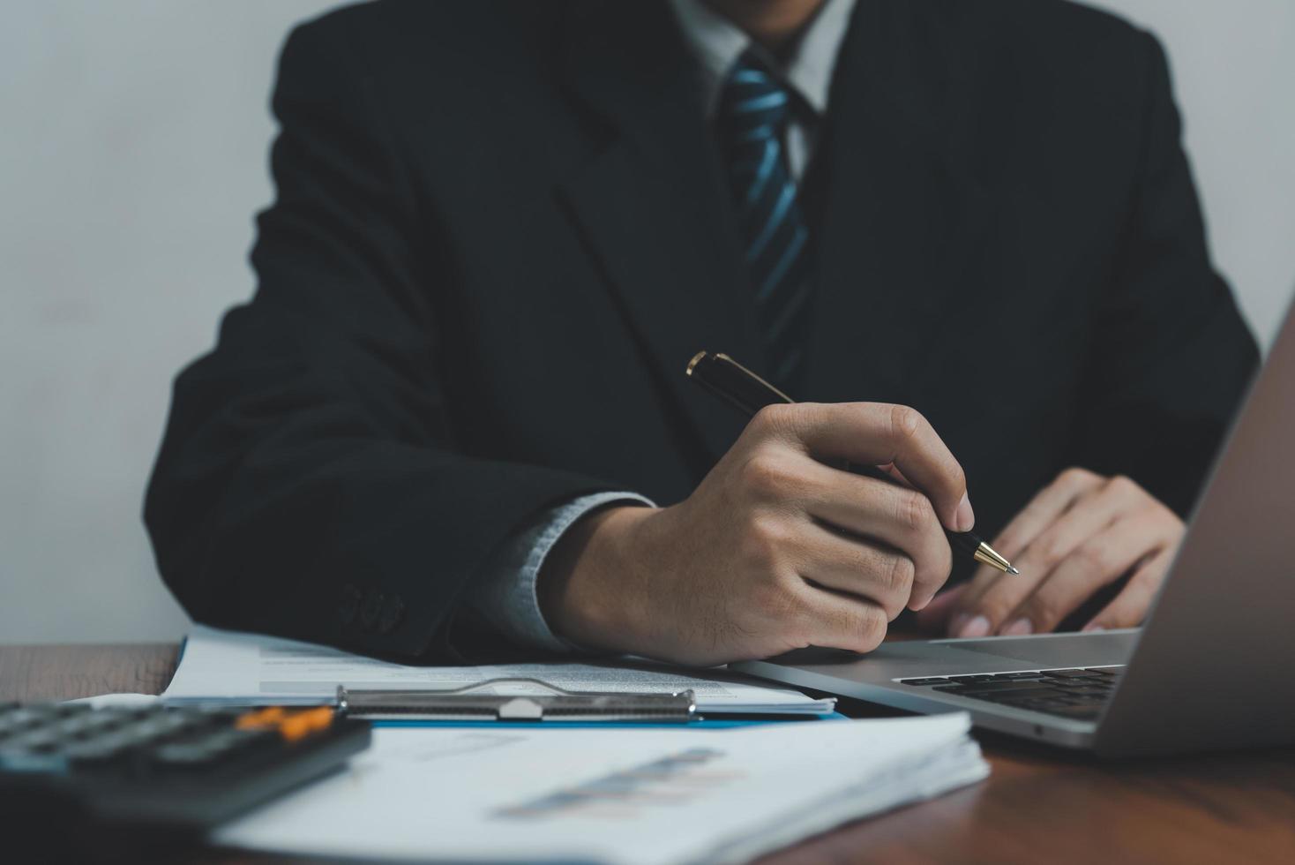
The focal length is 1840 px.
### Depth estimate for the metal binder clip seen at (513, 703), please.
21.6 inches from the camera.

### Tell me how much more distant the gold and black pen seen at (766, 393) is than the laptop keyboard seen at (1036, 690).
4.2 inches farther.

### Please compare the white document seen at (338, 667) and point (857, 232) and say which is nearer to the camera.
The white document seen at (338, 667) is nearer the lens.

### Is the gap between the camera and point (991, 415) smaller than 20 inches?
nope

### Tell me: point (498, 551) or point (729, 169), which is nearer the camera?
That would be point (498, 551).

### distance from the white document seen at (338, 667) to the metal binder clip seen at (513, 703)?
Best guess: 5.2 inches.

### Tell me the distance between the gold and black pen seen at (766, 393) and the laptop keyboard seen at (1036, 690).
Roughly 6.5 inches in a straight line.

